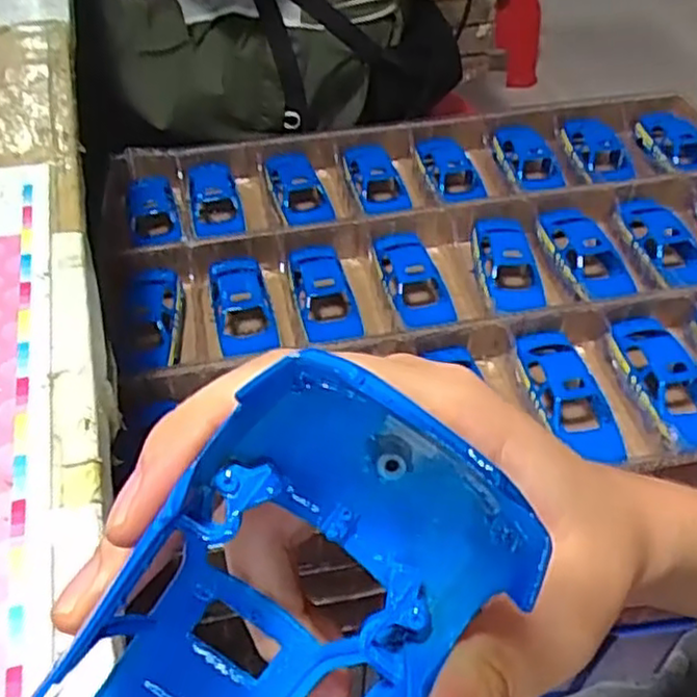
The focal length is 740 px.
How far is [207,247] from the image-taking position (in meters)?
0.647

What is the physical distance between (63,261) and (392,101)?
2.191 feet

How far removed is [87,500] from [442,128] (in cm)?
61.6

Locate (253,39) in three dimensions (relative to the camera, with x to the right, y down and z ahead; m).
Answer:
(-0.101, -0.328, 0.782)

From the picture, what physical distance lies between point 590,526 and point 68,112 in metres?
0.390

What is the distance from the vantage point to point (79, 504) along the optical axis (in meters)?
0.262

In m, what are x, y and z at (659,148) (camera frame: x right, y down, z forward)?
(0.336, -0.217, 0.797)

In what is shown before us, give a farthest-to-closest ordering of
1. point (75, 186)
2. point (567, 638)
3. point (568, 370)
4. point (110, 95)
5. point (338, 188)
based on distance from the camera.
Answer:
1. point (110, 95)
2. point (338, 188)
3. point (568, 370)
4. point (75, 186)
5. point (567, 638)

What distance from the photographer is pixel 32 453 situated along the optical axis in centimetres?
27.5

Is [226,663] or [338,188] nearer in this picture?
[226,663]

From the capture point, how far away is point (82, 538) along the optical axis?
0.833 ft

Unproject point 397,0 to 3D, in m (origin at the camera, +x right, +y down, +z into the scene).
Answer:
(0.056, -0.393, 0.832)

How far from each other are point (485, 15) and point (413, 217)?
73.8 centimetres

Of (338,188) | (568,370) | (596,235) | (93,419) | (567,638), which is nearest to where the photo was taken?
(567,638)

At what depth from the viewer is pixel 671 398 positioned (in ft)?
1.934

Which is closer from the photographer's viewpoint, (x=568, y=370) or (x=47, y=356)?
(x=47, y=356)

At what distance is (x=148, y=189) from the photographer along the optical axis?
70.3 centimetres

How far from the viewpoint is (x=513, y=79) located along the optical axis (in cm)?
188.6

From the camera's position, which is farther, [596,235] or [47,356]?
[596,235]

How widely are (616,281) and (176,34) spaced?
558 millimetres

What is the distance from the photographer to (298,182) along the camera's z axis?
2.371 ft

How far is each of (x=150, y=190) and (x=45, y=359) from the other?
0.431m

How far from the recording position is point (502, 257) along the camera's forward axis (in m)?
0.658
